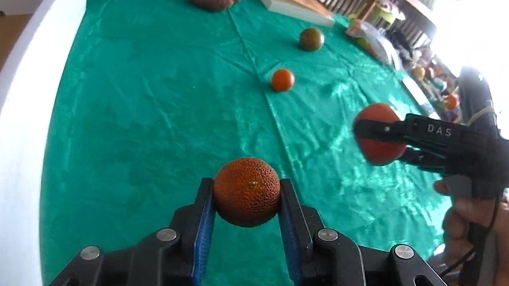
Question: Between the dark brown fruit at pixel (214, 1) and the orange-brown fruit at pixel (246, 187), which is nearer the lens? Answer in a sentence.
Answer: Comparing how far the orange-brown fruit at pixel (246, 187) and the dark brown fruit at pixel (214, 1) are from the camera, the nearer is the orange-brown fruit.

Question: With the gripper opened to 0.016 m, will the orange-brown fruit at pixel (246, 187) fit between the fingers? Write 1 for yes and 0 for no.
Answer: 0

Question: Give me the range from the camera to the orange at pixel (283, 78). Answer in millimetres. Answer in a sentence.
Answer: The distance between the lens and the orange at pixel (283, 78) is 355 mm.

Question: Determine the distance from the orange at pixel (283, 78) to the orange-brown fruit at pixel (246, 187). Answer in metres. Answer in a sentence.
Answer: The distance separating the orange at pixel (283, 78) and the orange-brown fruit at pixel (246, 187) is roughly 0.271 m.

